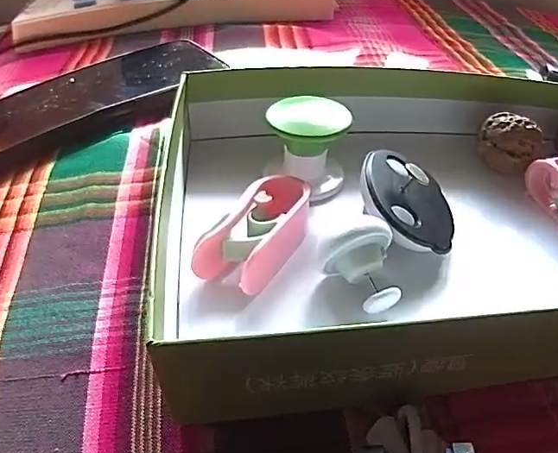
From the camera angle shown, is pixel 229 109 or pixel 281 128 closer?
pixel 281 128

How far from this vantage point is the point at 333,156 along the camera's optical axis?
0.23 m

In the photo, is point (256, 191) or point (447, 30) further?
point (447, 30)

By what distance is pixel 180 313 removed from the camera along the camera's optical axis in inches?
6.51

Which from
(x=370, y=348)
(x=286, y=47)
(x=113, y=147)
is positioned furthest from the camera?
(x=286, y=47)

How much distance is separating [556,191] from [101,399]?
0.20 m

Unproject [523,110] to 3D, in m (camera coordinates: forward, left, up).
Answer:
(0.245, -0.119, 0.063)

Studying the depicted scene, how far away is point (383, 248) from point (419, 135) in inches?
3.98

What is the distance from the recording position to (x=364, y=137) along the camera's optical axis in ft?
0.81

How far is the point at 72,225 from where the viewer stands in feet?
0.68

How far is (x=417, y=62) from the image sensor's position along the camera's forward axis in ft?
1.10

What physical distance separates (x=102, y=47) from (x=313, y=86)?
0.21m

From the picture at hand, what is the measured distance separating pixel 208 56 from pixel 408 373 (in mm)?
236

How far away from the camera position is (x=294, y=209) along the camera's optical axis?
17.8 cm

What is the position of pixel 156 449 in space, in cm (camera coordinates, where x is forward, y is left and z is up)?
(13.4, 3.6, -5.8)

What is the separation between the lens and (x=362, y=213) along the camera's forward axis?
20.6cm

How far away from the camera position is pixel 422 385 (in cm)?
13.6

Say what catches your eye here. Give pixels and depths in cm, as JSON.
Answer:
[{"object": "cardboard box", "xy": [459, 356], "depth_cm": 13.0}]
